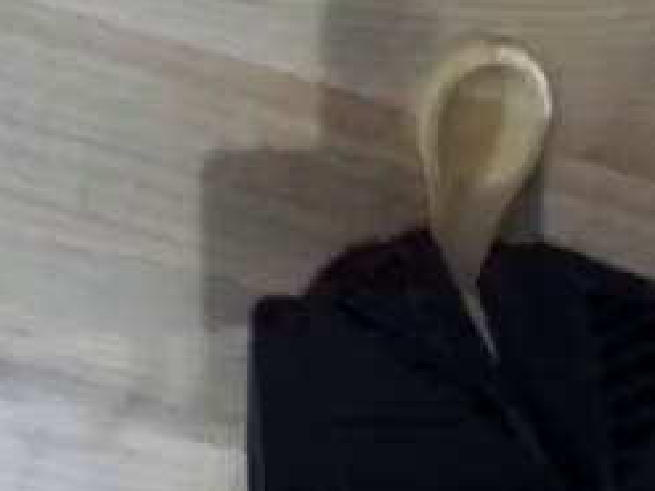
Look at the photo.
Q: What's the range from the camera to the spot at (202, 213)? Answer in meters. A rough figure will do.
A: 0.20 meters.
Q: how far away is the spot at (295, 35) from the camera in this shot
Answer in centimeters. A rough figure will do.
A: It's about 18 centimeters away.
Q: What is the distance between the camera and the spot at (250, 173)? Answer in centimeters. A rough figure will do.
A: About 20 centimeters.
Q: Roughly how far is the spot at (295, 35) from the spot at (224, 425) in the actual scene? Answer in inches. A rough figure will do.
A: It comes to 4 inches.
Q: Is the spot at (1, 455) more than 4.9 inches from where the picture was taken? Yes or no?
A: yes
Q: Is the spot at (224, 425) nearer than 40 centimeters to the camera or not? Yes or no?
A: yes
